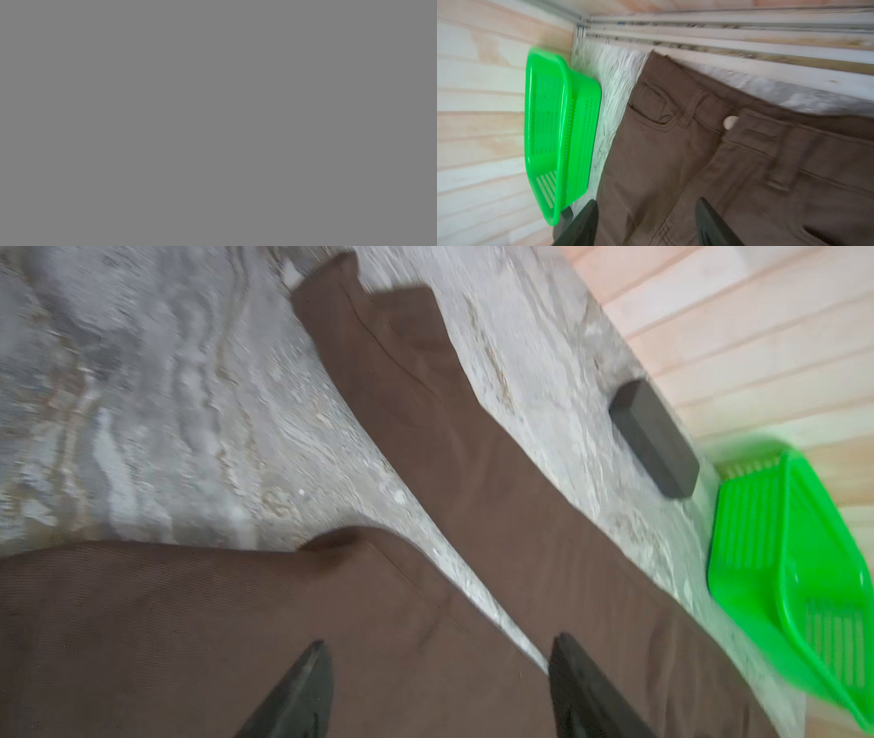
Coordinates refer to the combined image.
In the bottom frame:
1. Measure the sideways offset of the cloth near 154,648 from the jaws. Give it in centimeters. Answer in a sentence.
Compared with the fingertips, the cloth near 154,648 sits off to the side by 15.1 cm left.
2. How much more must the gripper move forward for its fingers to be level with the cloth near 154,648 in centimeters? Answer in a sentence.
Depth-wise, along the approach, the cloth near 154,648 lies in front of the fingers by 7.1 cm.
